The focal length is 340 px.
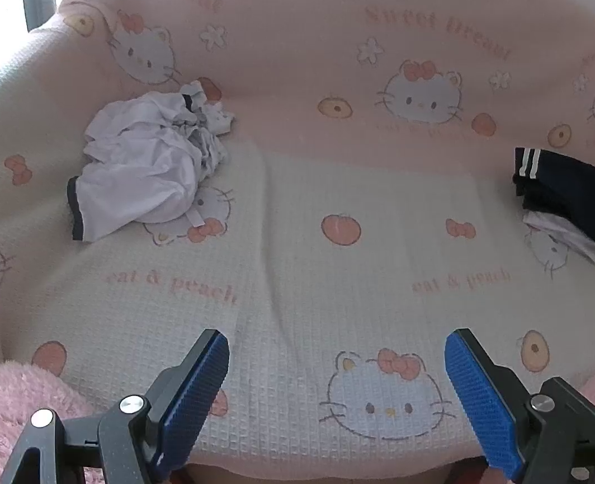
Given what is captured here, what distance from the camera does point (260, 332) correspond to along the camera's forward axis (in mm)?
385

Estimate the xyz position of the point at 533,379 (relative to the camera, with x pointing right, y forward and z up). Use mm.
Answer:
(307, 350, -185)

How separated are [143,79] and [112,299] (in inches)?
19.37

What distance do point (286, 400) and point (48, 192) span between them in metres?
0.439

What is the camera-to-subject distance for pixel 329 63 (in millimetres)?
659

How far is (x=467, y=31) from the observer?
0.570 metres

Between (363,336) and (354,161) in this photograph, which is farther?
(354,161)

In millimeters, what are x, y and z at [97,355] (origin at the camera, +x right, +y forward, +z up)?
(-242, 344, -131)

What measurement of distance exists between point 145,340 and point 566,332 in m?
0.592

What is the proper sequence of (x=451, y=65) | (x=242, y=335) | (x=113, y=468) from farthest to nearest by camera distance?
(x=451, y=65) > (x=242, y=335) > (x=113, y=468)

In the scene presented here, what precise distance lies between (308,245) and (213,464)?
12.00 inches

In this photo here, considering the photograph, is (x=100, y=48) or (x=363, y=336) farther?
(x=100, y=48)

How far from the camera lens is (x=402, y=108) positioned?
2.354 feet

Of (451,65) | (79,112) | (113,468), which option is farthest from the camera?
(451,65)

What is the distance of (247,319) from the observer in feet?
1.297

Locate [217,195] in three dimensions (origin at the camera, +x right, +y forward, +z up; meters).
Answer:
(-0.124, 0.521, 0.071)

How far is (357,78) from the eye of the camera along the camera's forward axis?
678mm

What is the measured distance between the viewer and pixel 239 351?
0.368 m

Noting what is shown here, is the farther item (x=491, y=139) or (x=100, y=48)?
(x=491, y=139)

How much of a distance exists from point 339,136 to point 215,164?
0.255m

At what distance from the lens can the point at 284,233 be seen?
1.587 ft

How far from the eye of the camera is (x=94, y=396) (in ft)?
1.022

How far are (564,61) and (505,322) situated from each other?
66.9cm
